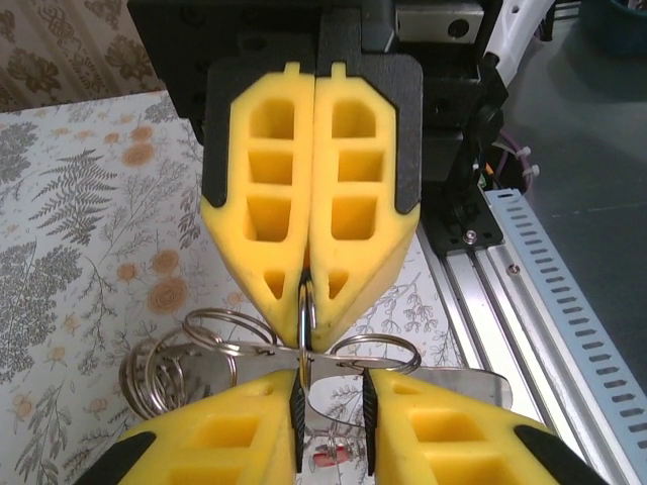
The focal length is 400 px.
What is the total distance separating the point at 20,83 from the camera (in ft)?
1.933

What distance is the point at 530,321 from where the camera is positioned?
1.147 feet

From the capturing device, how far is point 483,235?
0.398 meters

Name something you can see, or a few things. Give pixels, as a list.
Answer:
- keyring [379, 337]

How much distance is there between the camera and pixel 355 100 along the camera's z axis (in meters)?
0.094

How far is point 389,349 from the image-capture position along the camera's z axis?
1.119 ft

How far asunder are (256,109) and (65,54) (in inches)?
25.22

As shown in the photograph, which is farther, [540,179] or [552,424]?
[540,179]

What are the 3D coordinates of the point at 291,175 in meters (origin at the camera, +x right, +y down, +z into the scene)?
(-0.009, -0.017, 0.097)

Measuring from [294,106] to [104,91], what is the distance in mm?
664

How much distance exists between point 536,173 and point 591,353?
0.204 m

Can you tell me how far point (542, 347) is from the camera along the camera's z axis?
337 millimetres

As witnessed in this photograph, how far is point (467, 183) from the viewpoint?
40.6 centimetres

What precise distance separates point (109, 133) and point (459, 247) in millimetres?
467

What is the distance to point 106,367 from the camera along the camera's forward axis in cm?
34.3

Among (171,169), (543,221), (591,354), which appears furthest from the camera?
(171,169)

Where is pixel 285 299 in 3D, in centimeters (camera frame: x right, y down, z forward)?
(-0.9, 1.2, 8.7)

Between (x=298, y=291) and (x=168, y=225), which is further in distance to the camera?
(x=168, y=225)
